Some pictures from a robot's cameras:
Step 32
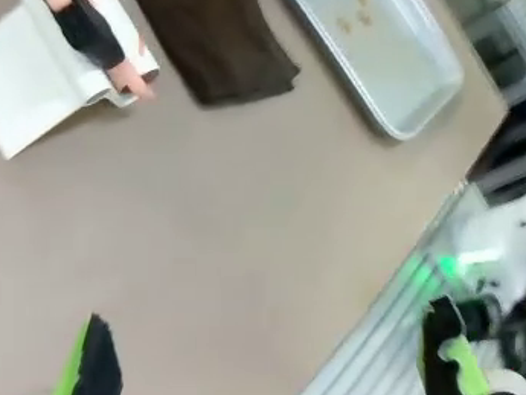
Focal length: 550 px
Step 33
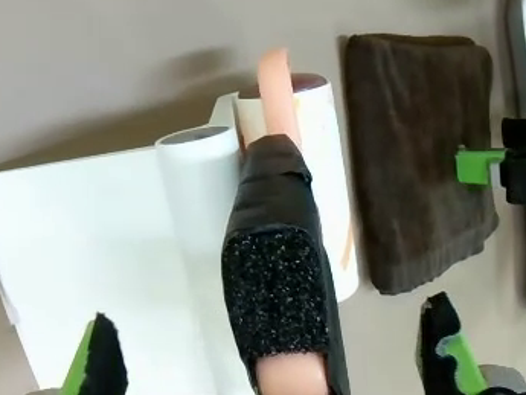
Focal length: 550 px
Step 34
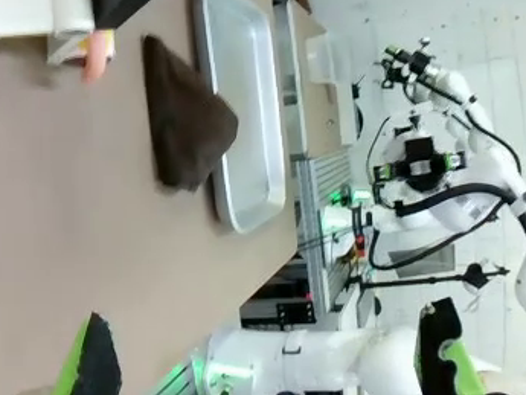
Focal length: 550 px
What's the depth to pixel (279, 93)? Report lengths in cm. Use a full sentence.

The distance between the camera and pixel (279, 93) comes out to 103.5 centimeters.

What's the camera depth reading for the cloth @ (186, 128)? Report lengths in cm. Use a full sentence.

The estimated depth of the cloth @ (186, 128) from the camera is 61.0 centimeters.

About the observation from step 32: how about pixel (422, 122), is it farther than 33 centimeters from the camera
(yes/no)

Yes

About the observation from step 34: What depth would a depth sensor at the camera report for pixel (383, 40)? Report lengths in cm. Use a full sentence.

Pixel (383, 40) is at a depth of 365.6 centimeters.

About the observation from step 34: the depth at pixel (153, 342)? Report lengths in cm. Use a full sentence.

Pixel (153, 342) has a depth from the camera of 56.7 centimeters.

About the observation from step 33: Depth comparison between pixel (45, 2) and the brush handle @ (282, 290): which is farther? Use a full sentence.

Between pixel (45, 2) and the brush handle @ (282, 290), the more distant from the lens is pixel (45, 2).

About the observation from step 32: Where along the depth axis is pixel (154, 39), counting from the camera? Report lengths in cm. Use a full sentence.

Pixel (154, 39) sits 55.8 centimeters from the camera.

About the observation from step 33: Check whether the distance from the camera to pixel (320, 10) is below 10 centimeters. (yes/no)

No

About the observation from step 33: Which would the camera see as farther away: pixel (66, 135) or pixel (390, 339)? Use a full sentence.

Between pixel (66, 135) and pixel (390, 339), the greater distance from the camera belongs to pixel (390, 339).

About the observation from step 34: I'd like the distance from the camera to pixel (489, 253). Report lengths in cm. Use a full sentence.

From the look of it, pixel (489, 253) is 345.2 centimeters from the camera.

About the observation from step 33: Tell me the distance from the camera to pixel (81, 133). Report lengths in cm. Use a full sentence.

From the lens, pixel (81, 133) is about 22.4 centimeters away.

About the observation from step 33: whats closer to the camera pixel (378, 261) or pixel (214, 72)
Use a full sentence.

The nearer to the camera, of pixel (378, 261) and pixel (214, 72), is pixel (214, 72).

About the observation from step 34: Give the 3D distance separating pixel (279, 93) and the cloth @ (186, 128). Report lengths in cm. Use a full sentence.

Pixel (279, 93) and the cloth @ (186, 128) are 45.7 centimeters apart.

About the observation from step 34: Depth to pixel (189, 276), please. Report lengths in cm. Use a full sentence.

The z-distance from the camera to pixel (189, 276) is 66.2 centimeters.

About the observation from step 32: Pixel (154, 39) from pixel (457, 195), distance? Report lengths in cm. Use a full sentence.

In the real scene, pixel (154, 39) and pixel (457, 195) are separated by 72.5 centimeters, point to point.

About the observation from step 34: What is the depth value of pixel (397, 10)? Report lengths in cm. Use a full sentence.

The range from the camera to pixel (397, 10) is 358.0 centimeters.

